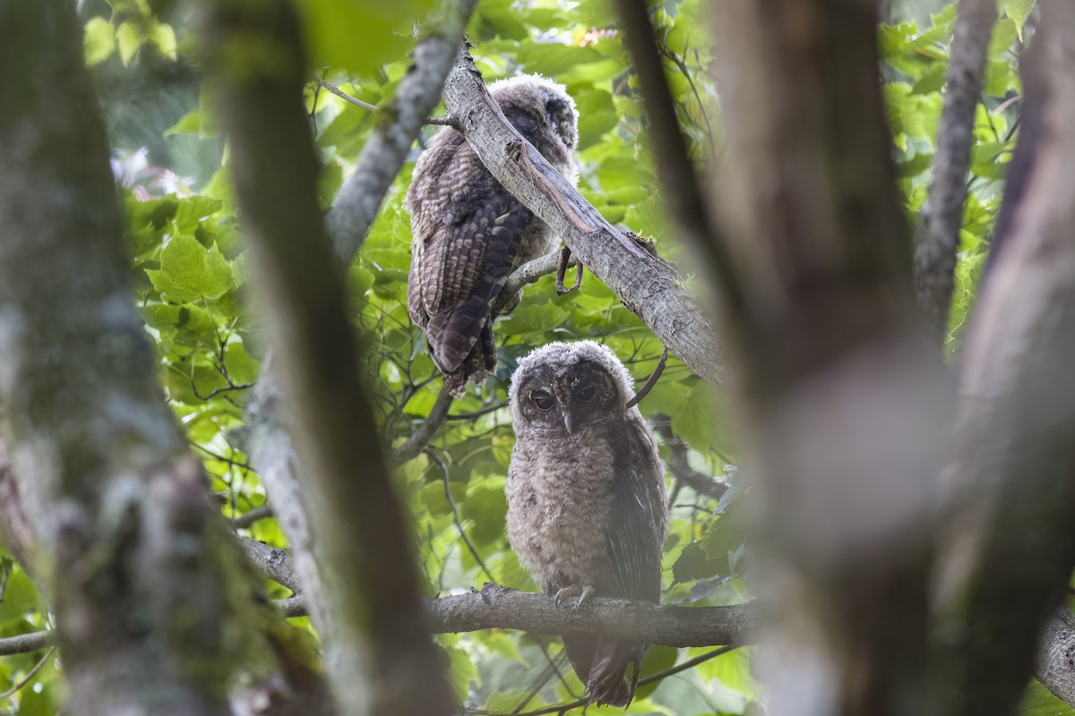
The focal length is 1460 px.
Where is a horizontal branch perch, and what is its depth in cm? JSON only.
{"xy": [592, 617], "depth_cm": 149.6}
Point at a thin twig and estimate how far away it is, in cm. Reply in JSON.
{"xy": [372, 106], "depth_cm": 123.7}
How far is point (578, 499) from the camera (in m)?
1.783
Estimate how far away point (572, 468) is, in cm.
179.6
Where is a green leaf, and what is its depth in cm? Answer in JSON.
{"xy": [190, 272], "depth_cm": 147.5}
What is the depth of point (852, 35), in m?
0.777
